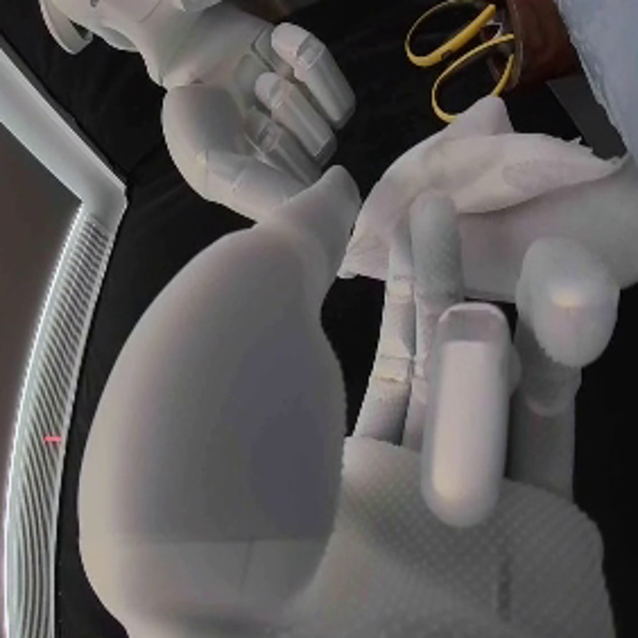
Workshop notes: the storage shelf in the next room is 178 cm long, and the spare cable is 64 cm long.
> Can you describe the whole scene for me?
My large, pale hand fills much of the foreground, with its fingers next to a whitish item that has a ragged edge. Another pale robotic hand is at the top, and yellow scissor handles are near the top right beside something brown. The surface below is black, and a bright-edged object with a ribbed side runs along the left.
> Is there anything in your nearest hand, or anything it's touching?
My fingers are up against a pale, soft-looking item with a ragged edge, but I can't tell whether I'm gripping it.
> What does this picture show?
It shows a close view of my pale robotic hand over a black surface, with a second robotic hand and some yellow-handled scissors further away.
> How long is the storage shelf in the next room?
178 cm
> does pixel (125, 127) sit further than 60 cm away from the lens
Answer yes or no.
Yes.
> Which of these two is further from the camera: the spot near (532, 7), pixel (139, 277)?
Pixel (139, 277).
